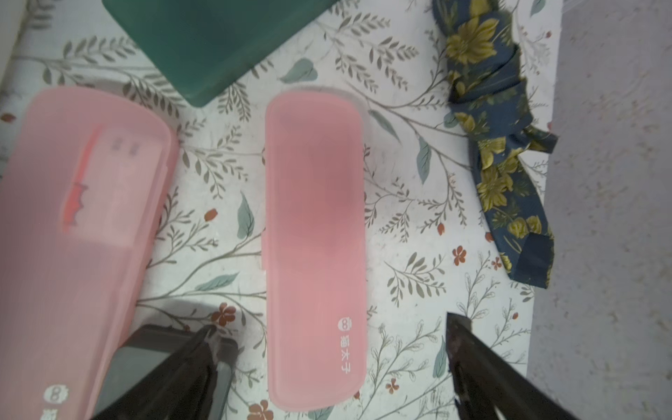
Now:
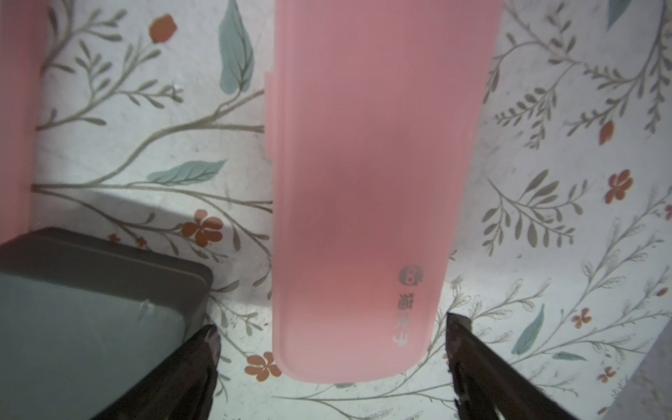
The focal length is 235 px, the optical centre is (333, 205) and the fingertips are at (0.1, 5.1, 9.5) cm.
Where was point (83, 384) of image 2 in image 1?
out of view
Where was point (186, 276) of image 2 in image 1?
[215, 344]
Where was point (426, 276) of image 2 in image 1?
[354, 323]
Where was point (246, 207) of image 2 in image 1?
[249, 297]
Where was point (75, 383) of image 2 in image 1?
out of view
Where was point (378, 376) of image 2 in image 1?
[338, 399]
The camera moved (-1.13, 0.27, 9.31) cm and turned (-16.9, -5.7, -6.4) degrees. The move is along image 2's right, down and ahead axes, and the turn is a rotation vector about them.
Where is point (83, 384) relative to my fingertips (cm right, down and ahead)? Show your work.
Same point in image 1: out of view, so can't triangulate
Estimated depth ≈ 8.6 cm
Right of the camera ≈ -9.2 cm
Down from the camera ≈ 6.1 cm
Offset = (right, down, depth) - fingertips = (-9.2, 6.1, 8.6) - (0.1, 5.1, 9.5) = (-9.3, 1.0, -0.9) cm
Is that point where the fingertips would close? no
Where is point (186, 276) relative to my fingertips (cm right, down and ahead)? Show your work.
Same point in image 1: (215, 344)
Lens distortion: small
Corrected for the turn = (215, 344) rotated by (16.9, 5.7, 6.4) degrees = (245, 248)
Parallax in x = 245 - 186 = 59 px
Pixels from centre = 245 - 333 = -88 px
Depth = (focal length · move right - pixels from centre · move ahead) / parallax = (235 · (-1.13) - (-88) · 9.31) / 59 = (-265.55 - (-819.28)) / 59 = 553.73 / 59 = 9.4 cm
Right of the camera ≈ -5.9 cm
Down from the camera ≈ 2.6 cm
Offset = (right, down, depth) - fingertips = (-5.9, 2.6, 9.4) - (0.1, 5.1, 9.5) = (-6.0, -2.5, -0.1) cm
Is that point where the fingertips would close? no
